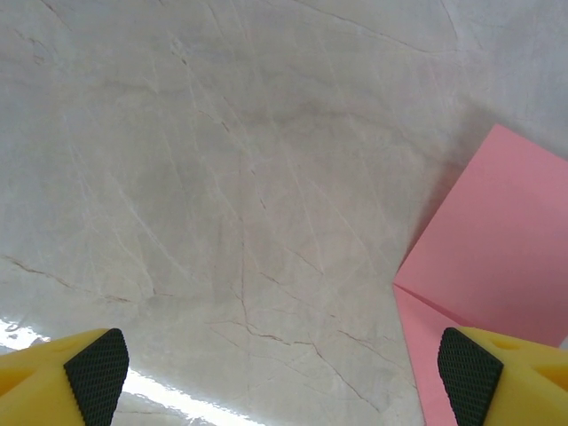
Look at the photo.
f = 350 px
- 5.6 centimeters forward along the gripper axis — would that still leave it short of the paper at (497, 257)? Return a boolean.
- true
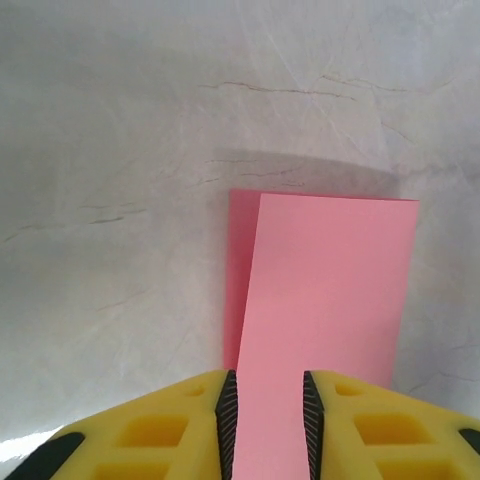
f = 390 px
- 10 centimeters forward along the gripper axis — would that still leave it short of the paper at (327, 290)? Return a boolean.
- false
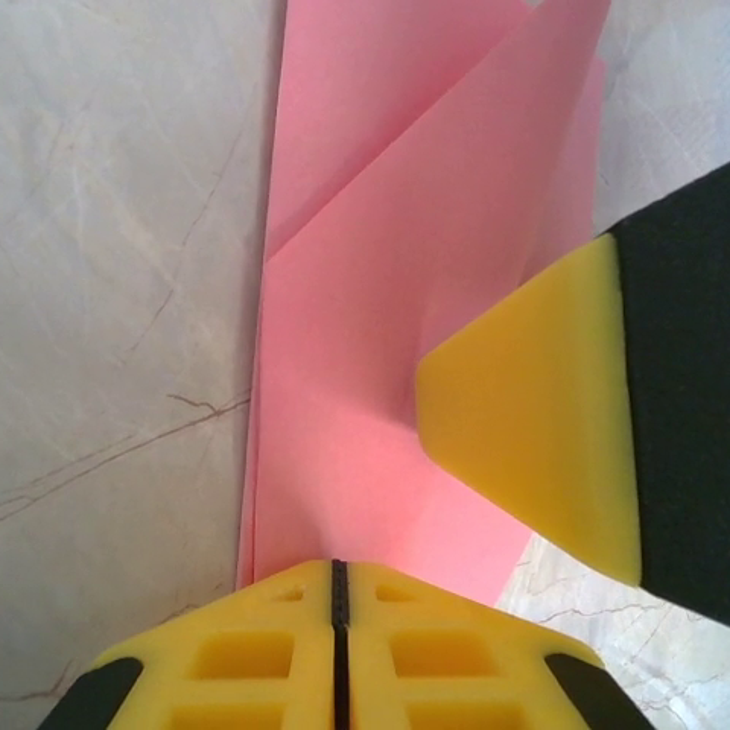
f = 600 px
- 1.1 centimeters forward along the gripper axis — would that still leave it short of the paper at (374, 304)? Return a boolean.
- true
